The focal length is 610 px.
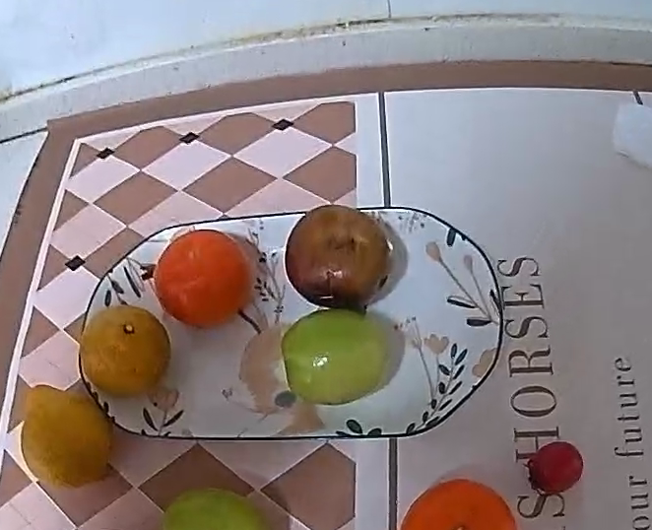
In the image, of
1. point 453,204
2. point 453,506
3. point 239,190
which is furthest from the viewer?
point 239,190

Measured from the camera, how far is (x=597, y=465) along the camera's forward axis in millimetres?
323

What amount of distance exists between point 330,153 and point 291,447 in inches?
9.35

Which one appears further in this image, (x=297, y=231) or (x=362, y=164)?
(x=362, y=164)

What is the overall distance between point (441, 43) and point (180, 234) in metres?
0.277

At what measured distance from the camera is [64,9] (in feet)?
1.542

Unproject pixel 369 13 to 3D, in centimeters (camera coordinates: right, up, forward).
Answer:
(3.8, 21.9, 49.2)

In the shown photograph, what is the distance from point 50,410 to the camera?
33.7cm

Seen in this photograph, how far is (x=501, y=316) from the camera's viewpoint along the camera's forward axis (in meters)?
0.353

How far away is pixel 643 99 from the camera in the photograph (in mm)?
471

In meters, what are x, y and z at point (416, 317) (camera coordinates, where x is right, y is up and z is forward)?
(0.058, -0.033, 0.385)

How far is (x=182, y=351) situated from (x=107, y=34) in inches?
12.08

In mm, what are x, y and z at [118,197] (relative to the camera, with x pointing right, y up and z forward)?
(-175, 62, 499)

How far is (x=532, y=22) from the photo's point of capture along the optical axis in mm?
480

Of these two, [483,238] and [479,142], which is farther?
[479,142]

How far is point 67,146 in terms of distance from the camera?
552 mm

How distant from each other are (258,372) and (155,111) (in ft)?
0.977

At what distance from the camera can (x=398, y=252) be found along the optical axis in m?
0.406

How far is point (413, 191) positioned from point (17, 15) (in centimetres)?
38.2

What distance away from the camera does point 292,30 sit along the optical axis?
0.510 metres

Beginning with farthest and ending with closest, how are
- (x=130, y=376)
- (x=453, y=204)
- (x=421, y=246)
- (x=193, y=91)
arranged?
(x=193, y=91)
(x=453, y=204)
(x=421, y=246)
(x=130, y=376)

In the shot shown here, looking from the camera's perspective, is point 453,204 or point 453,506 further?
point 453,204

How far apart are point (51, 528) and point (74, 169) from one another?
1.063 feet
